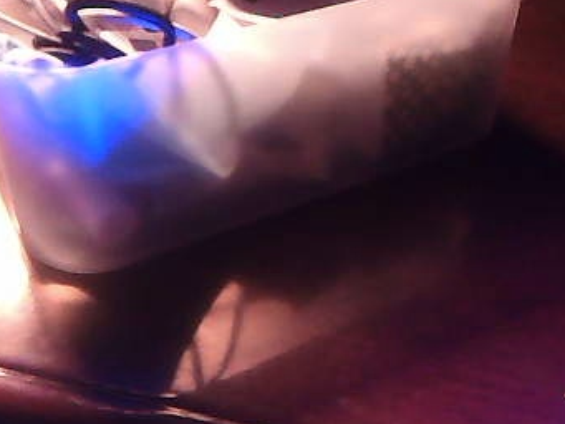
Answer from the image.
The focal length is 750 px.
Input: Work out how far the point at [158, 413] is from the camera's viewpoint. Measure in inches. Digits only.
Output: 9.1
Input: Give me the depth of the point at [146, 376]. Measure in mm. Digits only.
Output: 241
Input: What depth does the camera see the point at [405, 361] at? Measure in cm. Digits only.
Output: 24.7
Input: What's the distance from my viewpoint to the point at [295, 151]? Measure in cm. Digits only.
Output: 28.3
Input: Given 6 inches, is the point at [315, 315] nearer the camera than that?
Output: no
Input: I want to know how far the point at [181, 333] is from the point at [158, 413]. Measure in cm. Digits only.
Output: 3.0
